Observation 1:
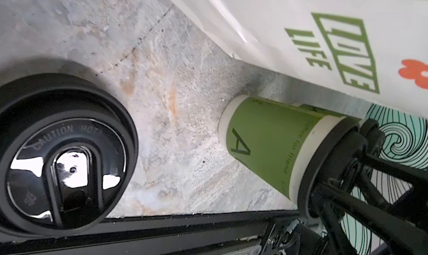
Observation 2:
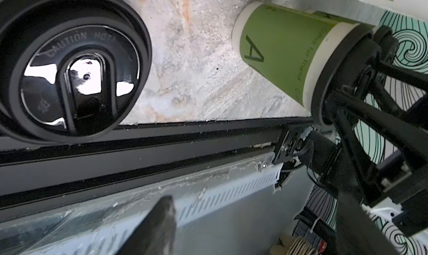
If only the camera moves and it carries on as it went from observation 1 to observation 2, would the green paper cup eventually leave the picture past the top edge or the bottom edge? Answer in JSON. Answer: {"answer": "the top edge"}
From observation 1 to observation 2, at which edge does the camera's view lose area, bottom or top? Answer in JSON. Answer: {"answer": "top"}
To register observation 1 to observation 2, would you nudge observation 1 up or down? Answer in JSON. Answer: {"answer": "up"}
